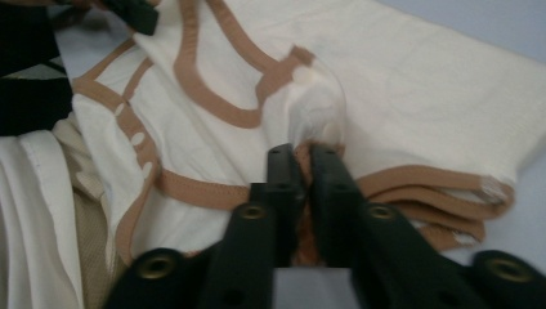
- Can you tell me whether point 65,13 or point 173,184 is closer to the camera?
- Point 173,184
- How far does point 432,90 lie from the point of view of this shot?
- Approximately 6.2 inches
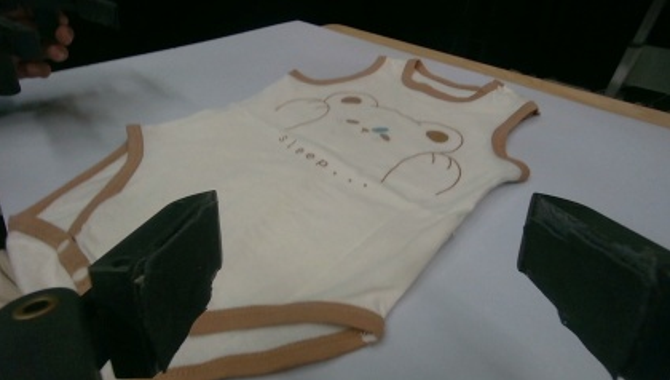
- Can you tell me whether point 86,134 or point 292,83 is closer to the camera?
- Point 86,134
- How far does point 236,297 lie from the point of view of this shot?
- Approximately 7.5 inches
